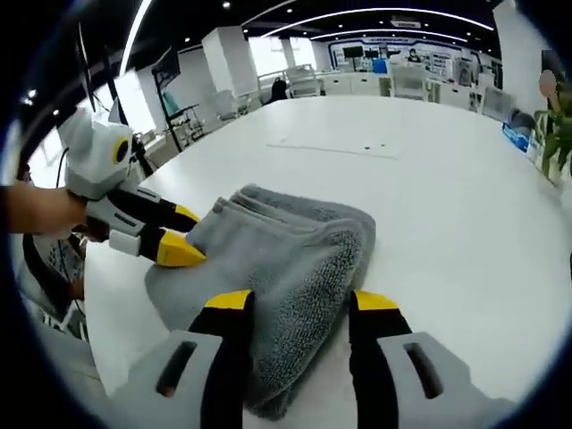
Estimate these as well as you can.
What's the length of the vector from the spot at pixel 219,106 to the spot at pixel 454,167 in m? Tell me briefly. Straight line: 3.58 m.
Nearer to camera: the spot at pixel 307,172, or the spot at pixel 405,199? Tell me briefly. The nearer one is the spot at pixel 405,199.
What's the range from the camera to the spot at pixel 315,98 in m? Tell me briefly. Somewhere near 0.81 m.
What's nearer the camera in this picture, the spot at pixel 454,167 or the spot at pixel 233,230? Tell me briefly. That's the spot at pixel 233,230.
